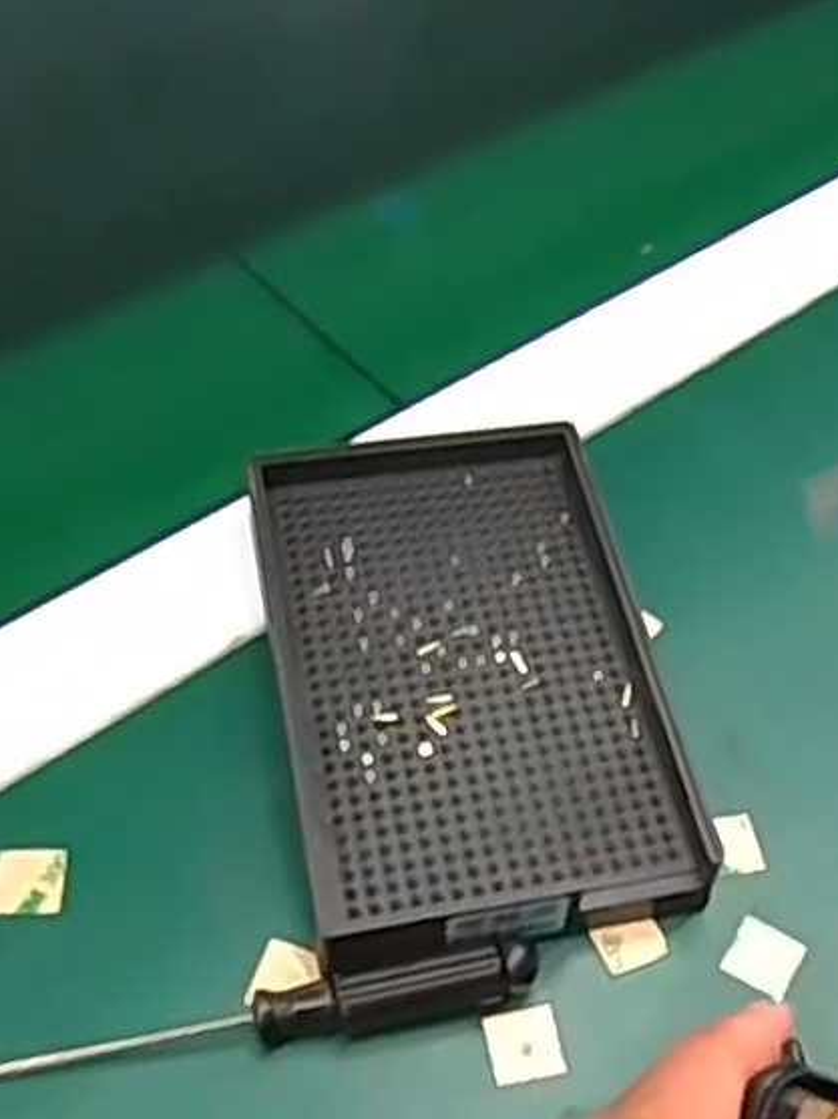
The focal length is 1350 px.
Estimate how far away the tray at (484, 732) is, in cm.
33.5
